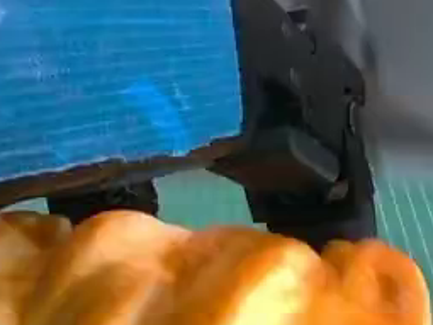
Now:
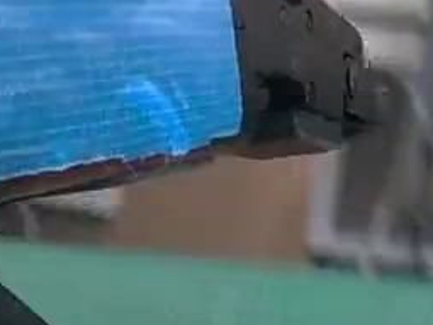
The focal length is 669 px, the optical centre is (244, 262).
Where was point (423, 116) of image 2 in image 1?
[357, 12]
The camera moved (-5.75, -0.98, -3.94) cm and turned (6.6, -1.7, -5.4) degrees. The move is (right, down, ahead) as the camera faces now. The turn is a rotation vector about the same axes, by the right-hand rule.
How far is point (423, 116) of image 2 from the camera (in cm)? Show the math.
In image 1: (357, 12)
Lens distortion: small
Without the rotation = (357, 12) rotated by (-6.6, 1.7, 5.4) degrees = (392, 107)
Disparity in x = 392 - 423 = -31 px
Pixels from centre = 392 - 244 = 148 px
Depth = (focal length * move right - pixels from centre * move ahead) / disparity = (669 * (-5.75) - 148 * (-3.94)) / (-31) = (-3846.75 - (-583.12)) / (-31) = -3263.63 / (-31) = 105.3 cm
